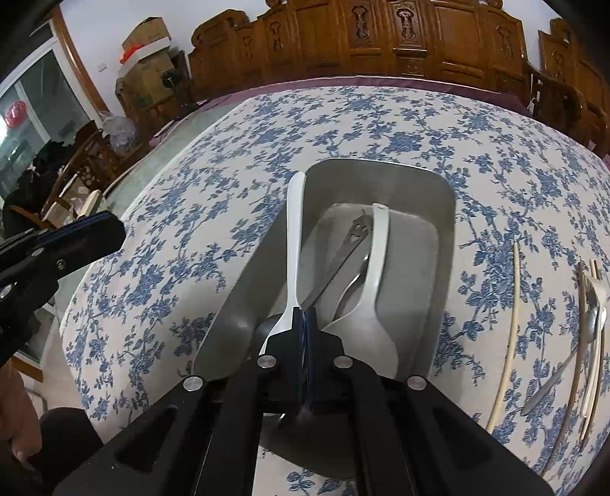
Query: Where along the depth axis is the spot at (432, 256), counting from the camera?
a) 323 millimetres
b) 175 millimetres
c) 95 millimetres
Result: b
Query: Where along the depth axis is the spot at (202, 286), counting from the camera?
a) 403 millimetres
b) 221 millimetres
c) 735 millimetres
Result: b
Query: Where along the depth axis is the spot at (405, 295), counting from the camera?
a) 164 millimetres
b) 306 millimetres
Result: a
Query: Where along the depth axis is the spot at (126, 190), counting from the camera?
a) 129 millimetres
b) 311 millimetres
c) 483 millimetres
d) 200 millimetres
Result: c
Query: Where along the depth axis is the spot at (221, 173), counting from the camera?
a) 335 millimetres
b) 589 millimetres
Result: a
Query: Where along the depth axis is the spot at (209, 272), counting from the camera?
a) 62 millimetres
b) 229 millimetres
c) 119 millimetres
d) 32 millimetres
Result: b
